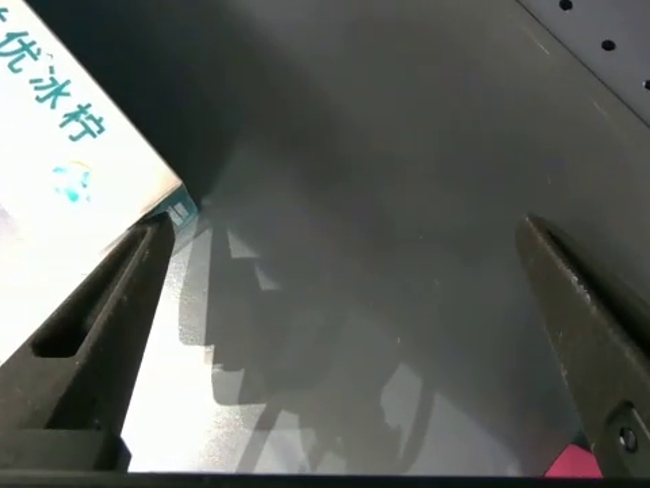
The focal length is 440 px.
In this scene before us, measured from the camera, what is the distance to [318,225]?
0.191 metres

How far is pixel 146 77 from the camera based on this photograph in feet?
0.603

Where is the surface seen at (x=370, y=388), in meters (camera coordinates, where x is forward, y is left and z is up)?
(0.190, -0.019, -0.062)

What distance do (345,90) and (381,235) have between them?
66 millimetres

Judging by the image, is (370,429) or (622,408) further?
(370,429)

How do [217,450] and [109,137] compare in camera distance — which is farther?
[217,450]

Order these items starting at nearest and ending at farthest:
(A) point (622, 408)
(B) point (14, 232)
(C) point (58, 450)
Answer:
(C) point (58, 450) → (A) point (622, 408) → (B) point (14, 232)

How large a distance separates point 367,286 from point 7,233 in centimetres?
14.4

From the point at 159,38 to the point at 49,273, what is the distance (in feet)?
0.350

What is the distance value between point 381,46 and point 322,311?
0.119 meters

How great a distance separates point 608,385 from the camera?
0.085m

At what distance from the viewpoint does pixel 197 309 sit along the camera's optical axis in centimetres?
18.0

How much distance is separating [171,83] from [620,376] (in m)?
0.183

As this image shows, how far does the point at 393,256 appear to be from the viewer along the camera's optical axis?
0.194 meters

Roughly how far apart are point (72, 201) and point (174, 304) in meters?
0.081

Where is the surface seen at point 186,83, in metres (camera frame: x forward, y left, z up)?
(0.186, 0.059, 0.068)

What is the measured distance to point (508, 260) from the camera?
0.653 feet

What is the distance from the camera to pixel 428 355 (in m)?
0.194

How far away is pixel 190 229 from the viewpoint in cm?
18.3

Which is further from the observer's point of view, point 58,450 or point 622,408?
point 622,408

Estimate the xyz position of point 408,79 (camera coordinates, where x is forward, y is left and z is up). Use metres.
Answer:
(0.197, -0.037, 0.073)

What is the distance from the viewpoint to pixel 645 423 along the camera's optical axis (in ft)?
0.246

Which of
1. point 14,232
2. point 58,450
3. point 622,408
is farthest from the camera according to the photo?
point 14,232
